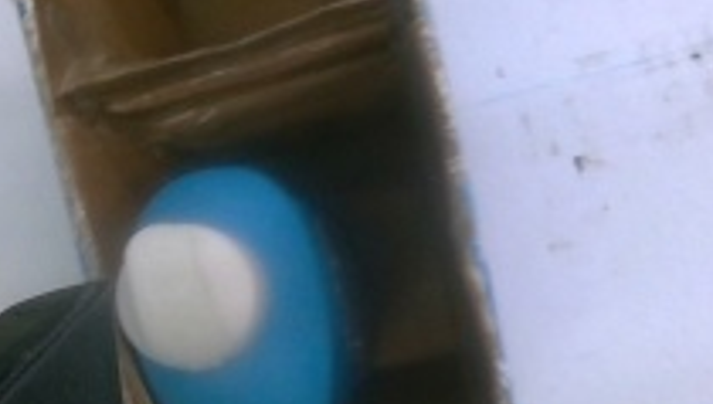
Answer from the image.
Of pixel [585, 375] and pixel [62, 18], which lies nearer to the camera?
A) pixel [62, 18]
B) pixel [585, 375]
A)

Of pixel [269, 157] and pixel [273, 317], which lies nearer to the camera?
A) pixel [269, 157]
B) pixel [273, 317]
B)

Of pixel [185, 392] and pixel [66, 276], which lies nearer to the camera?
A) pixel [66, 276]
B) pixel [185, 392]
B)

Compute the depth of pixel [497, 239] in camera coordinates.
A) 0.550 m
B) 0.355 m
B)

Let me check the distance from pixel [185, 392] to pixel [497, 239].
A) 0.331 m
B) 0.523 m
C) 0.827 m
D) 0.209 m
D)

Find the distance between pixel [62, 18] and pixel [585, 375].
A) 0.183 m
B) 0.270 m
B)

